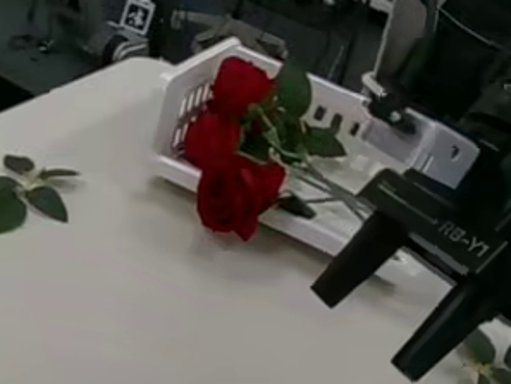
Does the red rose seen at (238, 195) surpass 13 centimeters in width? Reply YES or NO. NO
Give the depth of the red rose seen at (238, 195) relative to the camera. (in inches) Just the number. 26.8
